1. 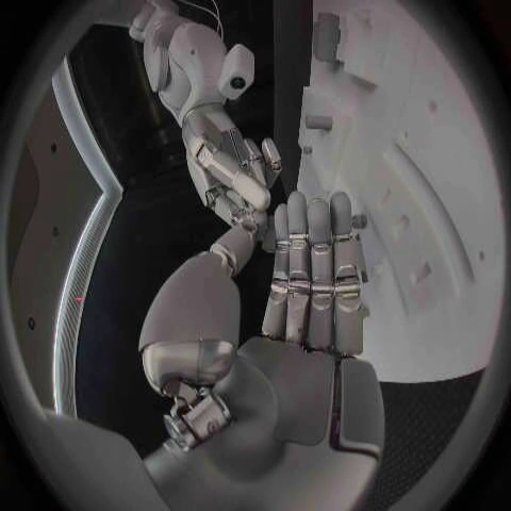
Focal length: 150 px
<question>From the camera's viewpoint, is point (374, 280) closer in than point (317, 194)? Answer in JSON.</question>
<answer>{"value": true}</answer>
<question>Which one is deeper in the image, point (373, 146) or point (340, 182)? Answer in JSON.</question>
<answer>{"value": "point (340, 182)"}</answer>
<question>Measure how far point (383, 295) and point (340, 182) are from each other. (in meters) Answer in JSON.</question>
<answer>{"value_m": 0.133}</answer>
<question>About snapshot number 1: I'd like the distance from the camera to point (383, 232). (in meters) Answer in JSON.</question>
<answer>{"value_m": 0.108}</answer>
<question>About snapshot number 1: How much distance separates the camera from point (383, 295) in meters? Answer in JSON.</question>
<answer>{"value_m": 0.119}</answer>
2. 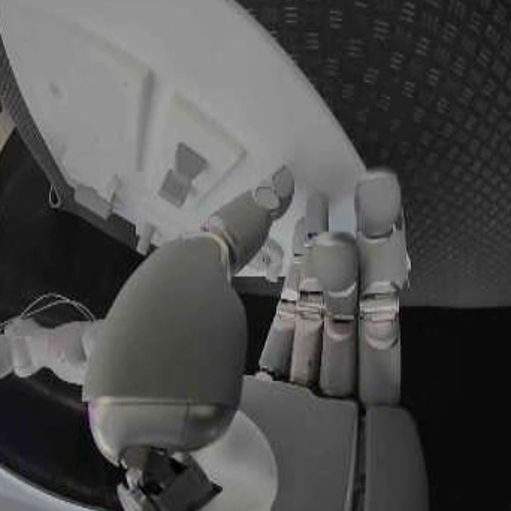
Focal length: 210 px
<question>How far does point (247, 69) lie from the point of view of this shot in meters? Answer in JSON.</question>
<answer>{"value_m": 0.080}</answer>
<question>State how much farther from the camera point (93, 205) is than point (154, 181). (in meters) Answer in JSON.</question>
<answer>{"value_m": 0.065}</answer>
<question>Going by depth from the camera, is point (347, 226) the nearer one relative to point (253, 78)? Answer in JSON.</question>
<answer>{"value": false}</answer>
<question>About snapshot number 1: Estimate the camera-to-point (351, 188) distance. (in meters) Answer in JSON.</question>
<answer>{"value_m": 0.153}</answer>
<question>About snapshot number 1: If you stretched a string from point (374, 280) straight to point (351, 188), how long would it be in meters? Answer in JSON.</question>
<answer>{"value_m": 0.095}</answer>
